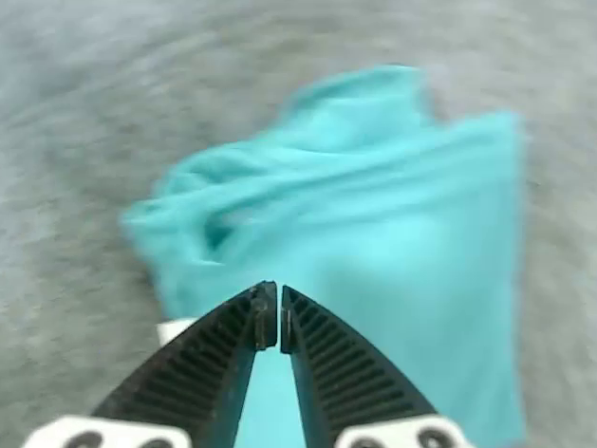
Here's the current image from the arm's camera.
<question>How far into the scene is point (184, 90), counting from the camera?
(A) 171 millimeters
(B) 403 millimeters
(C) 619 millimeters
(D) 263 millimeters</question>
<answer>(A) 171 millimeters</answer>
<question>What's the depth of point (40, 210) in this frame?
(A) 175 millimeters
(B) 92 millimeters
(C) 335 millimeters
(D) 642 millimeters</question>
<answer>(A) 175 millimeters</answer>
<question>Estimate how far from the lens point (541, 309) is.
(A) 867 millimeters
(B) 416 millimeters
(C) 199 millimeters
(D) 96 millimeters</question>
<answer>(C) 199 millimeters</answer>
